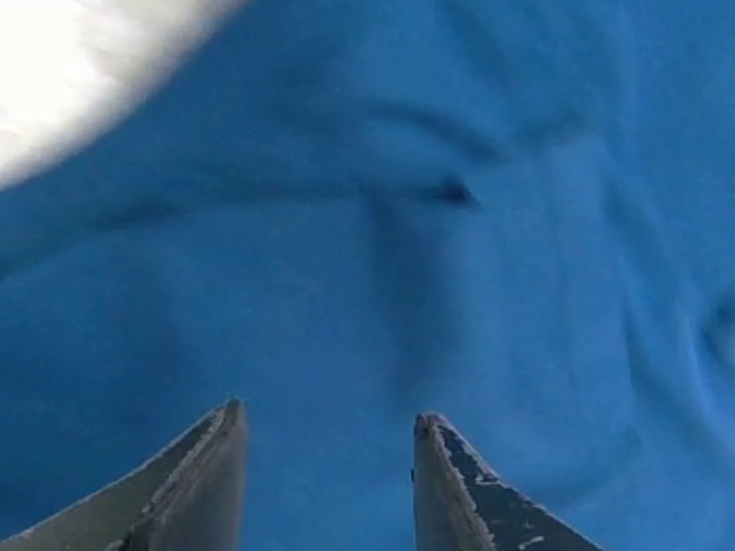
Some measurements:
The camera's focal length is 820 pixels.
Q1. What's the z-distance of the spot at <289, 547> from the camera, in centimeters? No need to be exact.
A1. 28 centimeters

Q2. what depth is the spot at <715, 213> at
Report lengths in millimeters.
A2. 349 millimeters

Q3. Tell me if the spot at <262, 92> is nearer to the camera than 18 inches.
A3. yes

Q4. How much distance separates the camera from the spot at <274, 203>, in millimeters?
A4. 252 millimeters

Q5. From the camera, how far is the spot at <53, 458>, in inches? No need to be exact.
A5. 9 inches

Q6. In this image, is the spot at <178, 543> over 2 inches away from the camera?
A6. yes

